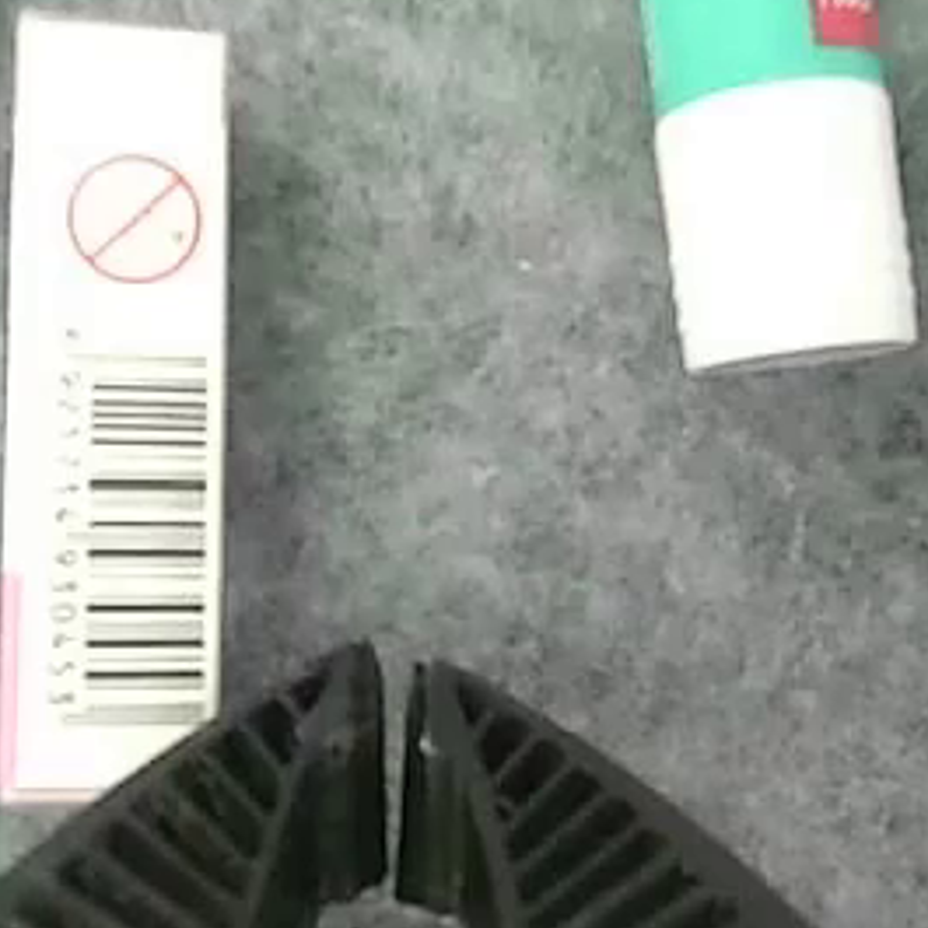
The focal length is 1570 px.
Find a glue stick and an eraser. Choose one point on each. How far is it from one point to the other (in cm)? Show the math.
Glue stick: pixel (754, 1), depth ≈ 12.8 cm
Eraser: pixel (110, 400), depth ≈ 11.7 cm
Offset in the image plane ≈ 5.9 cm
Depth offset = 12.8 − 11.7 = 1.1 cm
Distance = √(offset in the image plane² + depth offset²) = √(5.9² + 1.1²) = 6.0 cm
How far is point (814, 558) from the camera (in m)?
0.142
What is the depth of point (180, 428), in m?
0.118
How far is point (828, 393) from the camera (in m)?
0.144
